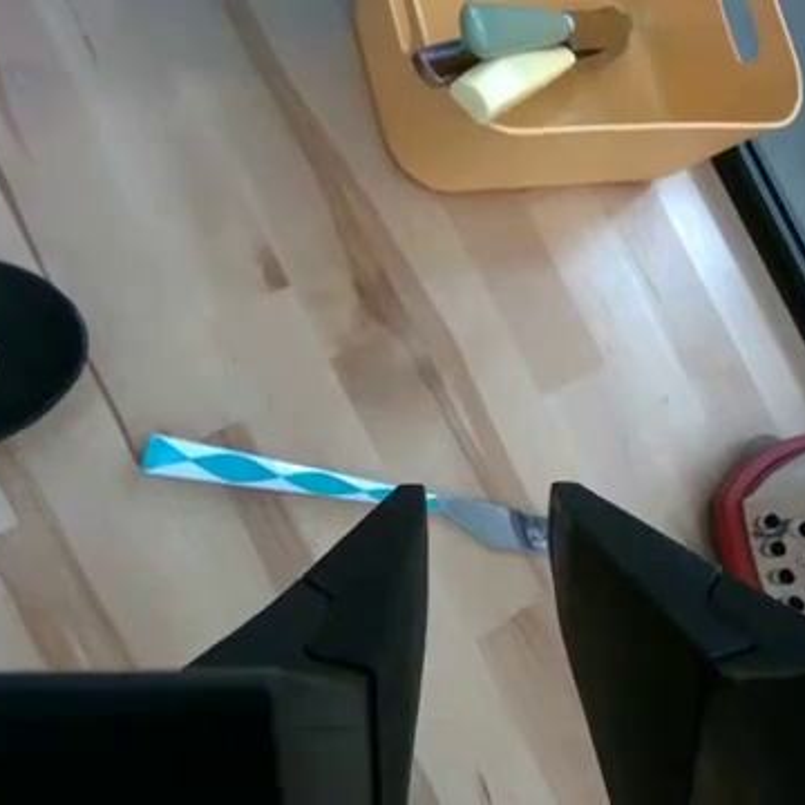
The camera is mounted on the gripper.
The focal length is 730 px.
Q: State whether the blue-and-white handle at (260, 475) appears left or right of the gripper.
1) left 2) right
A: 1
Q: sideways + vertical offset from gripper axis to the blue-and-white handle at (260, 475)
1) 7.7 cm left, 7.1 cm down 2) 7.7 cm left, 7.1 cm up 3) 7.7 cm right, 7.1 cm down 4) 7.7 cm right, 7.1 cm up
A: 1
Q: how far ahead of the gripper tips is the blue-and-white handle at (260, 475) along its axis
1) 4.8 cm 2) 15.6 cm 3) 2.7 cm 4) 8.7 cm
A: 2
